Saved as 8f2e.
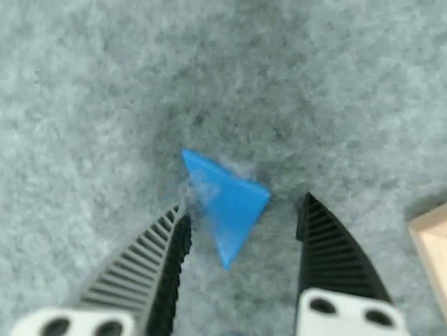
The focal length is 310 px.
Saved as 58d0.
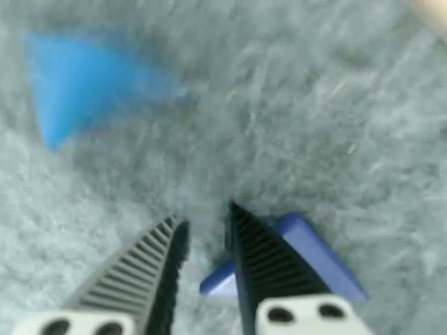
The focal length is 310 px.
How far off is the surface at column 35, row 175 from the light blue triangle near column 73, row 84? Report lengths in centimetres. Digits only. 3.8
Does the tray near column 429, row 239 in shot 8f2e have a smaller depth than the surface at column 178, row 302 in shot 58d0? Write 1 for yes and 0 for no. 1
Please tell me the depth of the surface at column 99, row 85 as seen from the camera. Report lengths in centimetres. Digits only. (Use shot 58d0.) 10.1
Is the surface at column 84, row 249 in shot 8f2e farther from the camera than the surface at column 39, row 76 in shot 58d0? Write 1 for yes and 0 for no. 1
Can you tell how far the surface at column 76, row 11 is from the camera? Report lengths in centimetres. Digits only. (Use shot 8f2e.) 10.6
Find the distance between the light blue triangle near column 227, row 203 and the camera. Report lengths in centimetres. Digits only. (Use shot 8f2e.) 11.7
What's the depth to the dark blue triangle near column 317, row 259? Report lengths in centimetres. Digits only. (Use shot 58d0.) 12.0
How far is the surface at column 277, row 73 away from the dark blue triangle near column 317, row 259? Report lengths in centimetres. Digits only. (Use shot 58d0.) 7.0
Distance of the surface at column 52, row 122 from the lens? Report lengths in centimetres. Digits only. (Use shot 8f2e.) 11.4
